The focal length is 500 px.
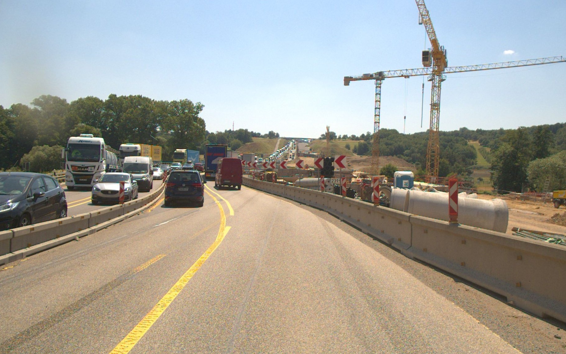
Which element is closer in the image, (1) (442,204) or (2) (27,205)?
(2) (27,205)

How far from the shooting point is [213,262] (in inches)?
353

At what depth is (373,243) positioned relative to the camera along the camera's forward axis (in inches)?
454

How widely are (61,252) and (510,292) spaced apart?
8.03 metres

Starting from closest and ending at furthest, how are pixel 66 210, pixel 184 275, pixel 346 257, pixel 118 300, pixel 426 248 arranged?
1. pixel 118 300
2. pixel 184 275
3. pixel 426 248
4. pixel 346 257
5. pixel 66 210

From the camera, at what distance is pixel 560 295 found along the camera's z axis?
552cm

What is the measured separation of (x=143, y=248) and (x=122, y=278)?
3037 millimetres

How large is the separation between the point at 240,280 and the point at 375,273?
2.22 m

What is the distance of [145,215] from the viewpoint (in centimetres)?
1817

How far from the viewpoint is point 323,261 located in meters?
9.11

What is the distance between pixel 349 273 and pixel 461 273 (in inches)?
67.9

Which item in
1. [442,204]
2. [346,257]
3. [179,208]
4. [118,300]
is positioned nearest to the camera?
[118,300]

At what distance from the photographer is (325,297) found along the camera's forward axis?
6414 millimetres

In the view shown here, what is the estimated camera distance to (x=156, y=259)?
9.07 m

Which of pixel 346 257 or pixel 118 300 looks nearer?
pixel 118 300

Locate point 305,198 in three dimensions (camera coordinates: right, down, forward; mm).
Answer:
(1232, 1132, 26874)

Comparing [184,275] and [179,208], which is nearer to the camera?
[184,275]

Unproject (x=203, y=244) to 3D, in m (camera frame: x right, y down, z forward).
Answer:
(-1.78, 1.44, 11.17)

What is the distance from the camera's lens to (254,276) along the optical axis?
7812 millimetres

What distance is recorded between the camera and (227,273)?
805 cm

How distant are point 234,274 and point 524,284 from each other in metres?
4.17

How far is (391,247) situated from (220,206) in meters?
14.1

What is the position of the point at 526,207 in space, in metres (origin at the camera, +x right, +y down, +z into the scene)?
(19.44, 2.30, 39.47)
